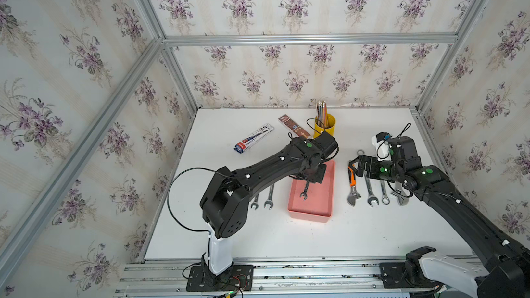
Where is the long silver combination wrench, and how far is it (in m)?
(372, 197), 0.919 m
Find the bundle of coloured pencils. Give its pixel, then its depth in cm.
(322, 108), 101.5 cm
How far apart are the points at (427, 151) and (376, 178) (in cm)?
49.7
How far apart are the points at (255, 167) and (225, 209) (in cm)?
10.4
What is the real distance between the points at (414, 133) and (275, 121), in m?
0.68
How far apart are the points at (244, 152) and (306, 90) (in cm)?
43.4
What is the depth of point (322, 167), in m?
0.78
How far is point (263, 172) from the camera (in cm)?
52.1
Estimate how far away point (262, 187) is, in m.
0.52
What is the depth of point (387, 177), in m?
0.68
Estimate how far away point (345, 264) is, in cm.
78.2
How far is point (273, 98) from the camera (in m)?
1.23
